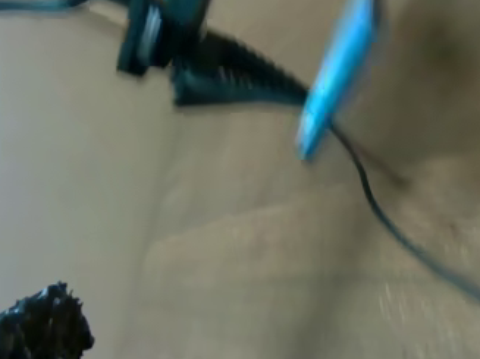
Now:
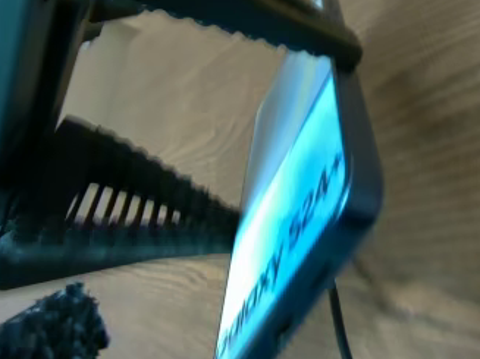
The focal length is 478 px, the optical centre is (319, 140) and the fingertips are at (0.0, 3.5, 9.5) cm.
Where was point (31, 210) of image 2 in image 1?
[196, 68]
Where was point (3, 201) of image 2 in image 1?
[180, 61]
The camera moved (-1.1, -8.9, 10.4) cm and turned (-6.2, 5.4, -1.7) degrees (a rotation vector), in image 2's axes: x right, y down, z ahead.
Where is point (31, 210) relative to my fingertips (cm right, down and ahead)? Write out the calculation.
Match in image 1: (196, 68)
Lens distortion: small
Without the rotation = (196, 68) rotated by (6.2, -5.4, 1.7) degrees = (146, 6)
Shift in y = 6 − 210 = -204 px
Pixels from centre = 6 − 140 = -134 px
Depth = (focal length × move down − pixels from centre × move ahead) ÷ shift = (478 × (-8.9) − (-134) × 10.4) ÷ (-204) = (-4254.2 − (-1393.6)) ÷ (-204) = -2860.6 ÷ (-204) = 14.0 cm
Right of the camera = (x − centre x) × depth ÷ focal length = (31 − 319) × 14.0 ÷ 478 = -8.4 cm
Down from the camera = (y − centre y) × depth ÷ focal length = (210 − 140) × 14.0 ÷ 478 = 2.1 cm
Offset = (right, down, depth) − fingertips = (-8.4, 2.1, 14.0) − (0.0, 3.5, 9.5) = (-8.4, -1.4, 4.5) cm
Between the fingers? no
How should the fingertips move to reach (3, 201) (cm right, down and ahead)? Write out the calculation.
Match in image 1: (180, 61)
Lens distortion: small
Without the rotation = (180, 61) rotated by (6.2, -5.4, 1.7) degrees = (129, -2)
Shift in y = -2 − 201 = -203 px
Pixels from centre = -2 − 140 = -142 px
Depth = (focal length × move down − pixels from centre × move ahead) ÷ shift = (478 × (-8.9) − (-142) × 10.4) ÷ (-203) = (-4254.2 − (-1476.8)) ÷ (-203) = -2777.4 ÷ (-203) = 13.7 cm
Right of the camera = (x − centre x) × depth ÷ focal length = (3 − 319) × 13.7 ÷ 478 = -9.1 cm
Down from the camera = (y − centre y) × depth ÷ focal length = (201 − 140) × 13.7 ÷ 478 = 1.7 cm
Offset = (right, down, depth) − fingertips = (-9.1, 1.7, 13.7) − (0.0, 3.5, 9.5) = (-9.1, -1.8, 4.2) cm
Between the fingers? no
